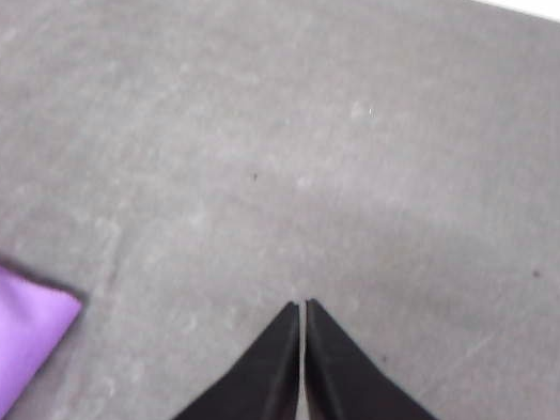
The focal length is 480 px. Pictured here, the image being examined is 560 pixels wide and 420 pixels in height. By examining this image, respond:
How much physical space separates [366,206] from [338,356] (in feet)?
0.957

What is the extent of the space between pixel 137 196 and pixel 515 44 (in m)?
0.384

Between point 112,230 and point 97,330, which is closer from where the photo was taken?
point 97,330

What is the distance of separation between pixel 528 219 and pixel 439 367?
5.52 inches

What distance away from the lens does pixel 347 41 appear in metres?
0.473

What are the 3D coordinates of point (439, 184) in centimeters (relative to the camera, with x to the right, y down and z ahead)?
(13.0, -2.1, 38.7)

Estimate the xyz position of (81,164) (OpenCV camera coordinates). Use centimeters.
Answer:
(-16.2, -3.8, 40.5)

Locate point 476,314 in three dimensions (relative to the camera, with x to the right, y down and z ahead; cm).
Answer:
(13.7, 7.3, 33.3)

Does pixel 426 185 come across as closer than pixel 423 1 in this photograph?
Yes

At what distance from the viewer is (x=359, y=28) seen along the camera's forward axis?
1.579 ft

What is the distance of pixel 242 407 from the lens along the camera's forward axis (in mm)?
77

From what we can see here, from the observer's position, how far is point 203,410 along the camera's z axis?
0.076 m

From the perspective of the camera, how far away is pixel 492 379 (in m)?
0.312

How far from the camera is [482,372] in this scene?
0.314m

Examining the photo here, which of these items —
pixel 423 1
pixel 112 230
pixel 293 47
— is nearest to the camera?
pixel 112 230

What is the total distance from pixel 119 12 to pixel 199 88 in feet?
0.449

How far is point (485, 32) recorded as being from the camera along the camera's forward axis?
475 mm

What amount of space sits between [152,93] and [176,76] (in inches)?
1.14

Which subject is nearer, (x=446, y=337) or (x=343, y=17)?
(x=446, y=337)

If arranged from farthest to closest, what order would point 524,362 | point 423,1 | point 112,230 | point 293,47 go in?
point 423,1
point 293,47
point 112,230
point 524,362

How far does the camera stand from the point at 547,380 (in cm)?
31.1

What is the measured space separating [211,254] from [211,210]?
0.039m

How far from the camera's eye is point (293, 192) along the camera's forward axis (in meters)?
0.387
